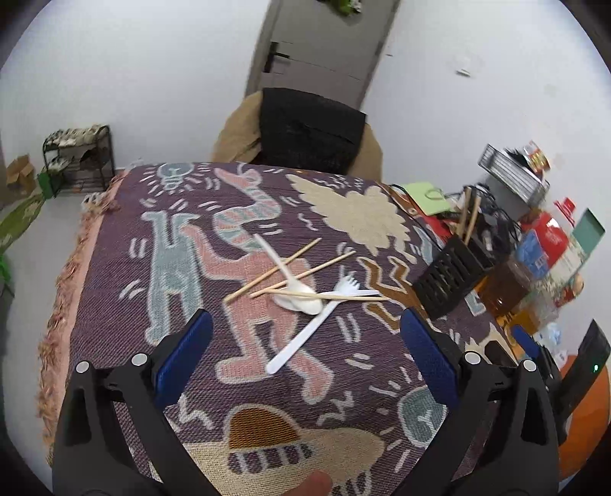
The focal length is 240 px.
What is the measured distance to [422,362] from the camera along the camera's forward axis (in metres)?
0.08

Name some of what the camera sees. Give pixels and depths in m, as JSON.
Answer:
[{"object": "white spoon", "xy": [294, 288], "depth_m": 0.280}, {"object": "white plastic fork", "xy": [313, 324], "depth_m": 0.258}]

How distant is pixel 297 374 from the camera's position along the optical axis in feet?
0.71

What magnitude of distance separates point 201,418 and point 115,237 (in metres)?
0.27

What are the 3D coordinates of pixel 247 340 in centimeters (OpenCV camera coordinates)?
(-6.2, 10.2, 23.2)

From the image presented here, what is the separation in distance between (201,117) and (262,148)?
1174 millimetres

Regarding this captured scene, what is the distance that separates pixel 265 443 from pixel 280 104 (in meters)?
0.69

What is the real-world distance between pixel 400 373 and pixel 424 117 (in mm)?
1298

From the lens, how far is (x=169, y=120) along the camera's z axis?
1.28 meters

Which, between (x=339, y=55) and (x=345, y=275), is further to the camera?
(x=339, y=55)

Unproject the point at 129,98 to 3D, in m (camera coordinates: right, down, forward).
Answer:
(-1.204, -1.003, 1.023)

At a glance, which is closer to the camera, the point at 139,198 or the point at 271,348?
the point at 271,348

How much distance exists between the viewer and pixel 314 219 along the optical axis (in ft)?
1.38

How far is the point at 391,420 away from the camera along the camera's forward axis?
7.69 inches

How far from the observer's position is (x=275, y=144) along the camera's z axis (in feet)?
1.88

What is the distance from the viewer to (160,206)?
1.100ft

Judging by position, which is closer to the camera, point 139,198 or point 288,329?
point 288,329

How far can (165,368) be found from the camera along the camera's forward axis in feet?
0.21
